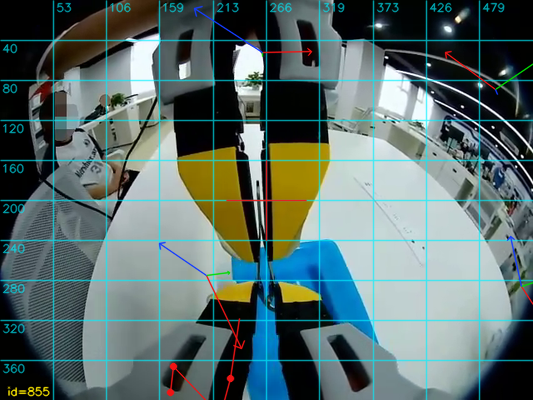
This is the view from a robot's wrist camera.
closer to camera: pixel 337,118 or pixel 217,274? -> pixel 217,274
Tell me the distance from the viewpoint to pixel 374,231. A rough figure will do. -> ~11 inches
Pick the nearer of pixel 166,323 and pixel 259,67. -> pixel 166,323
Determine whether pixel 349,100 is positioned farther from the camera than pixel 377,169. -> yes
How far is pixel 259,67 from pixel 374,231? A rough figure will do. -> ~149 inches
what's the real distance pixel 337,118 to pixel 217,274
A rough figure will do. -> ~174 inches
